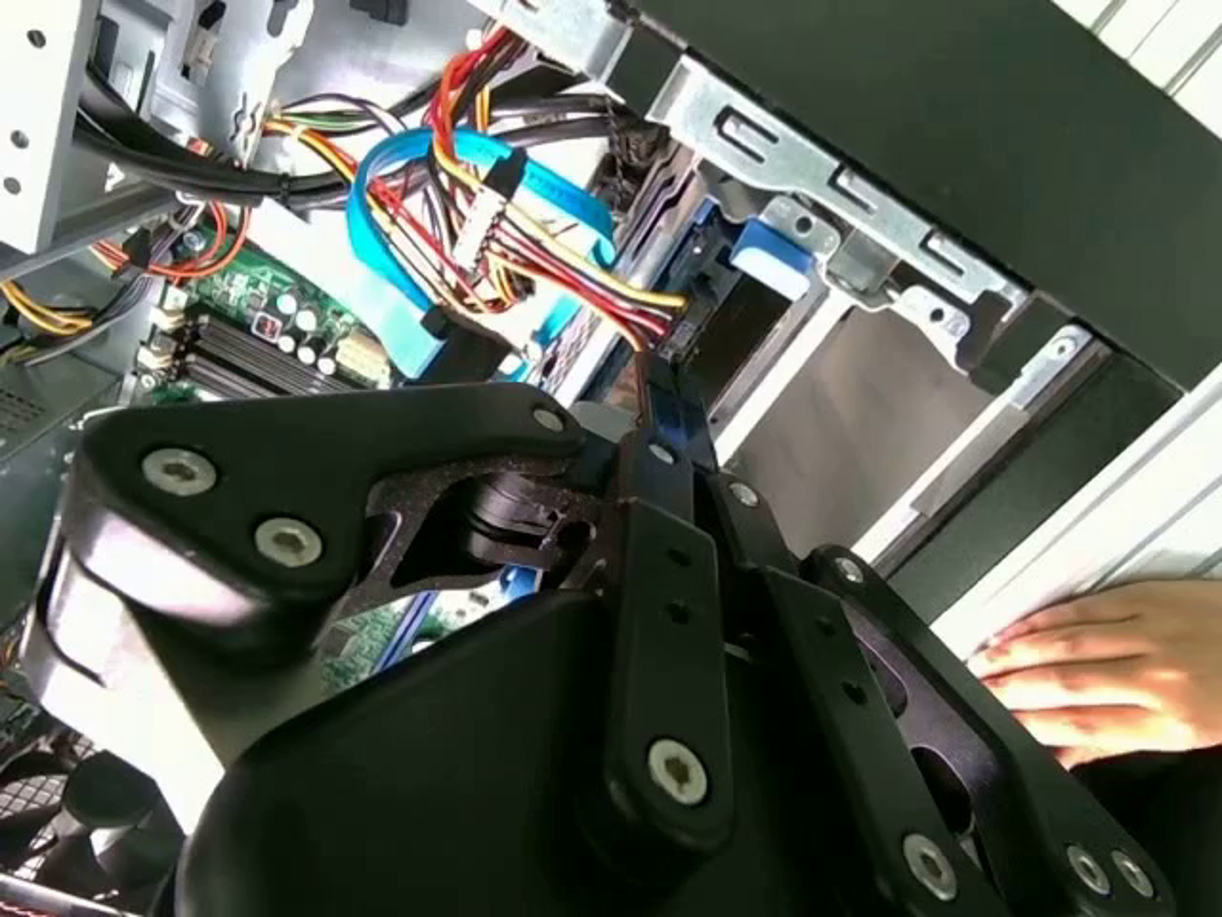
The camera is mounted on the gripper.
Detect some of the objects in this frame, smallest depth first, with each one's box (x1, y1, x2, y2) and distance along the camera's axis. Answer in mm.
- multicolored wire bundle: [265, 29, 685, 350]; 162 mm
- black cable: [74, 42, 609, 210]; 206 mm
- black cable: [493, 94, 632, 118]; 225 mm
- multicolored wire bundle: [0, 281, 92, 336]; 286 mm
- green circuit board: [185, 248, 359, 340]; 315 mm
- black computer fan: [0, 751, 183, 909]; 325 mm
- green circuit board: [321, 602, 405, 695]; 419 mm

